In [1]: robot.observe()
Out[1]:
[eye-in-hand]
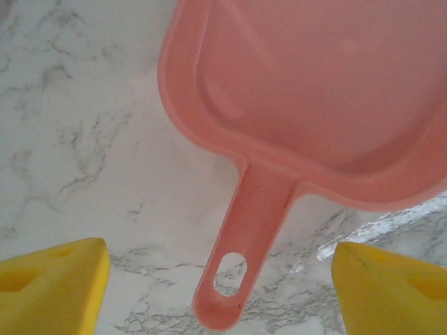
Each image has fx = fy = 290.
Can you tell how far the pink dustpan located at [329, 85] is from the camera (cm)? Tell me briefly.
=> Roughly 14.6 centimeters from the viewpoint.
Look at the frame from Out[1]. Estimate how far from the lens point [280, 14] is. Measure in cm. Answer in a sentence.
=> I'd estimate 14.3 centimeters.
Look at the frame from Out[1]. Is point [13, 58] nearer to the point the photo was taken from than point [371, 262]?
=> Nope.
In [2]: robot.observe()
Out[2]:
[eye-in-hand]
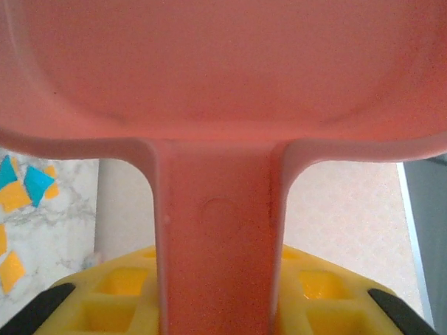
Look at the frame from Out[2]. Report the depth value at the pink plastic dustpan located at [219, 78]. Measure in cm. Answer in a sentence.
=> I'd estimate 8.7 centimeters.
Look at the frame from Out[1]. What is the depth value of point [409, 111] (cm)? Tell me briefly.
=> About 14.0 centimeters.
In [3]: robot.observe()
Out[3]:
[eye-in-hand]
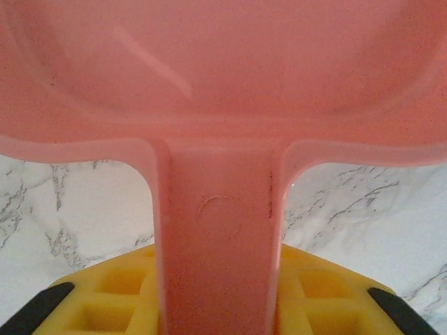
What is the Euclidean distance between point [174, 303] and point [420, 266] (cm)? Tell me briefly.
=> Around 12.4 centimeters.
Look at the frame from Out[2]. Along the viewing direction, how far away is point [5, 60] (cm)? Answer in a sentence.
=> Point [5, 60] sits about 7.8 centimeters away.
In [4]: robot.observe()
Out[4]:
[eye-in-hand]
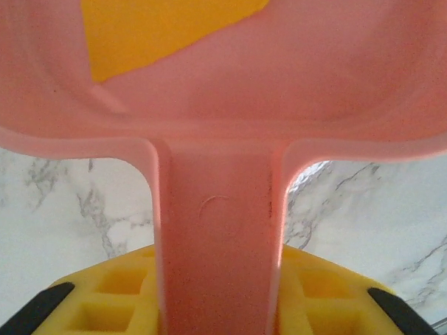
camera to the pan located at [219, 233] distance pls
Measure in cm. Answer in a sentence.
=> It's 6.0 centimeters away.
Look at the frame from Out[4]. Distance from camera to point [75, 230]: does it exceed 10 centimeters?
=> Yep.
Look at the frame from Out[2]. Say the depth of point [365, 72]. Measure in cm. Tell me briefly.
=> Around 8.3 centimeters.
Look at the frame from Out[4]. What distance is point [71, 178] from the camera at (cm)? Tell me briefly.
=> 14.0 centimeters, roughly.
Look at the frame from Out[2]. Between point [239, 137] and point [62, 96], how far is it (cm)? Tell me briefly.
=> Roughly 5.6 centimeters.
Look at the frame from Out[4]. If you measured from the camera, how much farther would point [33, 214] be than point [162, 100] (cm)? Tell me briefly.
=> Around 5.6 centimeters, I think.
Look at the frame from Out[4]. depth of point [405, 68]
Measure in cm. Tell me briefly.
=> About 8.9 centimeters from the camera.
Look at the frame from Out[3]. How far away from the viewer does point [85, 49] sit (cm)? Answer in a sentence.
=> Its depth is about 9.1 centimeters.
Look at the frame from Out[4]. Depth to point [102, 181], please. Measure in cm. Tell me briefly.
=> Depth: 13.9 centimeters.
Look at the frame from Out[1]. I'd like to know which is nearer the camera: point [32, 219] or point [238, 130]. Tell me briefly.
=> Point [238, 130], by the look of it.
